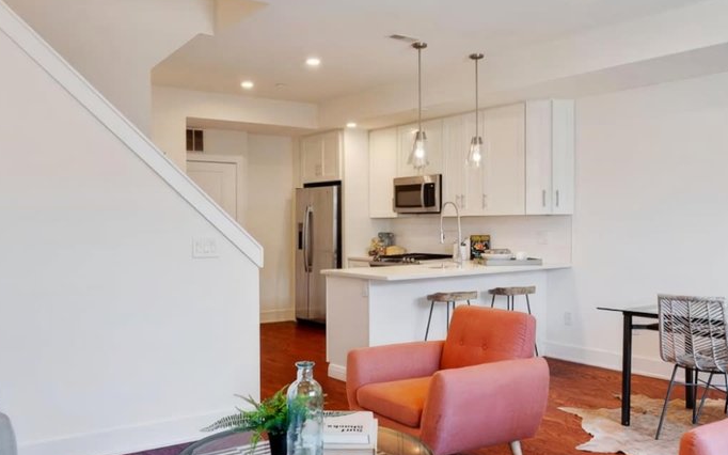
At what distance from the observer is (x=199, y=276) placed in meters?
4.14

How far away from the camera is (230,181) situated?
8.73 metres

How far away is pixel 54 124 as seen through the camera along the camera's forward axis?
3731mm

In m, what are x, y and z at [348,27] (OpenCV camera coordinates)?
(-0.10, -1.44, 5.07)

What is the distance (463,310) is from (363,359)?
656 millimetres

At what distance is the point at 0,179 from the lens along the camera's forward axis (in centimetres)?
359

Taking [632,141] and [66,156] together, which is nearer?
[66,156]

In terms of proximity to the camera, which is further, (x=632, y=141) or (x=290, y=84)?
(x=290, y=84)

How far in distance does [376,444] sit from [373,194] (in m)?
5.90

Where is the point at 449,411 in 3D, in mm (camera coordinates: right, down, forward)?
(381, 806, 2991)

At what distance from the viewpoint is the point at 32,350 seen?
3.65m

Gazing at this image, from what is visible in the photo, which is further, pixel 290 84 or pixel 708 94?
pixel 290 84

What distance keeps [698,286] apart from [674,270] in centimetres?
24

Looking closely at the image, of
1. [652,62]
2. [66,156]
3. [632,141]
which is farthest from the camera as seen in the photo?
[632,141]

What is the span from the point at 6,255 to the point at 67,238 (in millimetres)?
292

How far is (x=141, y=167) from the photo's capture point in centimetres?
396

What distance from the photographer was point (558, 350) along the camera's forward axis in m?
6.38

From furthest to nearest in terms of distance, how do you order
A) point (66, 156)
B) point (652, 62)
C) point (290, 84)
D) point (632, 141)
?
point (290, 84) → point (632, 141) → point (652, 62) → point (66, 156)

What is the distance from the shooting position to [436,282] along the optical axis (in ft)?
18.6

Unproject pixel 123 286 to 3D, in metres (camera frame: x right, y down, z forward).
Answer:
(-1.31, 0.33, 3.91)

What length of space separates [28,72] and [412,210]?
457 centimetres

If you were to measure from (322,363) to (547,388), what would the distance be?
10.4 ft

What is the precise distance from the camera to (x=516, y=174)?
639 centimetres
